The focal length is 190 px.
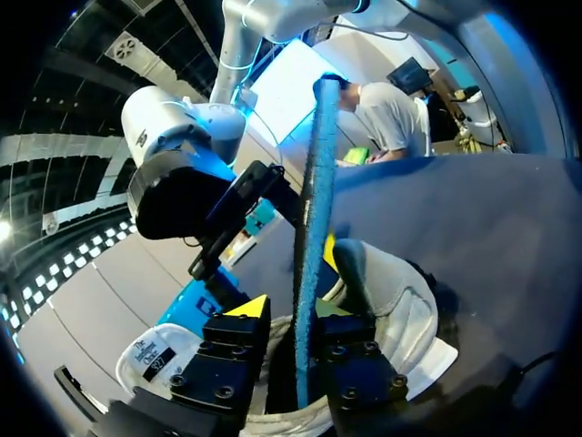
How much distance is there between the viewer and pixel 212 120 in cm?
25.4

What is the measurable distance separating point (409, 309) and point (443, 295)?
92 millimetres

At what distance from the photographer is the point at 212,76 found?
14.255ft

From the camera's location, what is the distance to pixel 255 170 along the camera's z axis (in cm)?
14.5

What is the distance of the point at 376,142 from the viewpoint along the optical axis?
171.4 cm

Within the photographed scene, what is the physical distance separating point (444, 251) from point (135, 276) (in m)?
2.56

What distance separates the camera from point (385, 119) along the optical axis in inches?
27.64

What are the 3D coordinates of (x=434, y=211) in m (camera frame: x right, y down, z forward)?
(0.200, -0.015, 0.211)

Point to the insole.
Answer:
(309, 228)

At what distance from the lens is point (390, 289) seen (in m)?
0.08

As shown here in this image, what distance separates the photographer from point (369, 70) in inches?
66.22

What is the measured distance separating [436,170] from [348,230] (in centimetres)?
21.4

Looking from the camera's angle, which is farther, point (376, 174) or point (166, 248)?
point (166, 248)

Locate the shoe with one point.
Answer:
[400, 309]

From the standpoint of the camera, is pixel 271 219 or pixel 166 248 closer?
pixel 271 219

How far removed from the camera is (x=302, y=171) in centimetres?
219.0

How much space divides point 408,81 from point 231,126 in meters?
2.38

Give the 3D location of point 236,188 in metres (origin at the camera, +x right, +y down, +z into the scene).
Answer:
(-0.043, -0.028, 0.150)

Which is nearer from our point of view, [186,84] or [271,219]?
[271,219]
